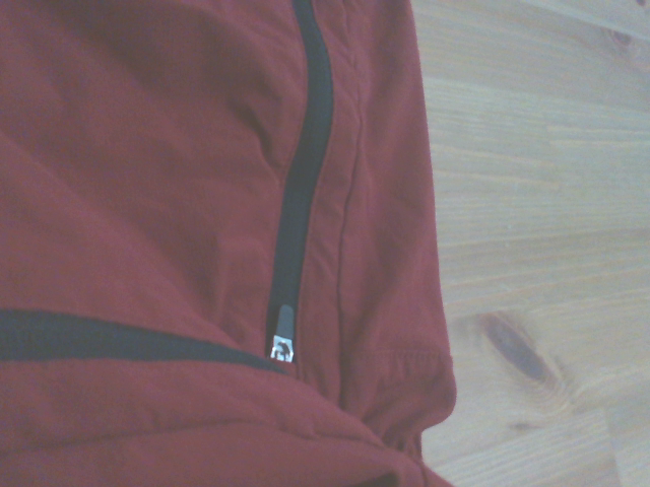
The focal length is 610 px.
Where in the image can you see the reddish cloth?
(153, 203)

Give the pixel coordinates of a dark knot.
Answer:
(513, 346)

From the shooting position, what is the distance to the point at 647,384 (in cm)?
30.5
